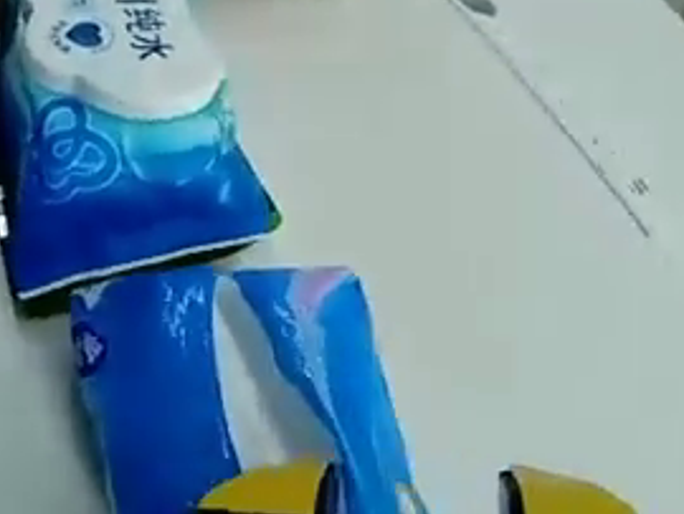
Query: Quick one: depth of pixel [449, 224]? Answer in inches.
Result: 10.7
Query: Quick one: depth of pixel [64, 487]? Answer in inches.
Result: 6.0
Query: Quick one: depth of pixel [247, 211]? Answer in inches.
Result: 7.5
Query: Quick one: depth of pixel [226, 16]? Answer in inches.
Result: 11.6
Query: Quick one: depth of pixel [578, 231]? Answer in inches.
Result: 12.1
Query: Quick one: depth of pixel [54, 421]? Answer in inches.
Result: 6.4
